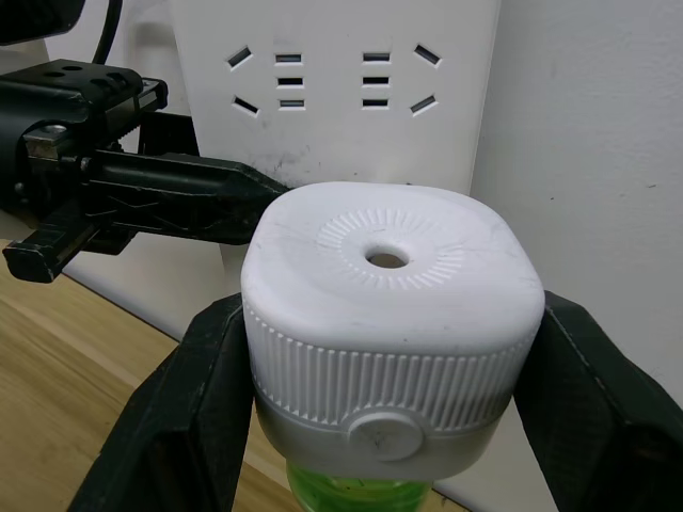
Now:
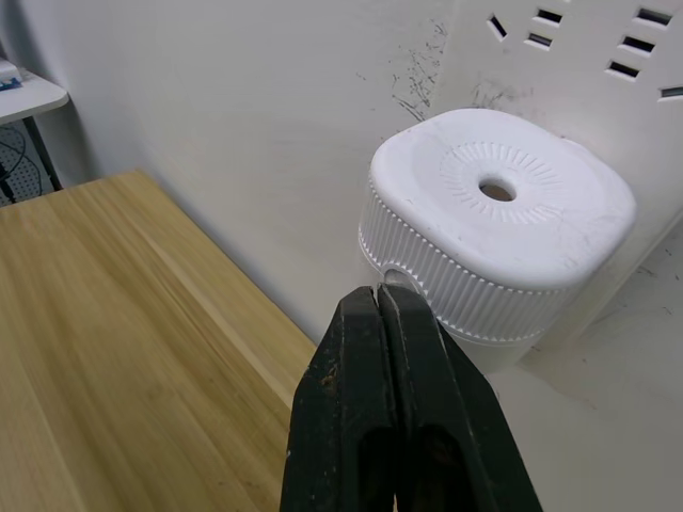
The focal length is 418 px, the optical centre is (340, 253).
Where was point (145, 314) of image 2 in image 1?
[21, 377]
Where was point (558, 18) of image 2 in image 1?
[300, 81]
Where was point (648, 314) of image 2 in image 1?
hidden
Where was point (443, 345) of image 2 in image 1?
on the gripper
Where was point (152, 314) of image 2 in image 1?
[29, 375]
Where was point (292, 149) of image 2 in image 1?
hidden
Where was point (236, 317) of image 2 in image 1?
[124, 356]
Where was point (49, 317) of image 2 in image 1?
out of view
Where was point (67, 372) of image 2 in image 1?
out of view
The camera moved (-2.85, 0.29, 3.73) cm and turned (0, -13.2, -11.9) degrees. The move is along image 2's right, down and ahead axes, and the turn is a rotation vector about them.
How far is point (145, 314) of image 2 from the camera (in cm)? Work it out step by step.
In image 1: (21, 377)
Lens distortion: small
Corrected for the turn = (21, 377) rotated by (0, 13.2, 11.9) degrees = (137, 310)
Parallax in x = 137 − 145 = -8 px, too small to triangulate
Estimated depth ≈ 38.4 cm
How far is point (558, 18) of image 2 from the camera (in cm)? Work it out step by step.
In image 1: (300, 81)
Lens distortion: small
Corrected for the turn = (300, 81) rotated by (0, 13.2, 11.9) degrees = (433, 84)
Parallax in x = 433 − 558 = -125 px
Pixels from centre = 433 − 340 = 93 px
Depth = (focal length × move right − pixels from centre × move ahead) / parallax = (418 × (-2.85) − 93 × 3.73) / (-125) = (-1191.3 − 346.89) / (-125) = -1538.19 / (-125) = 12.3 cm
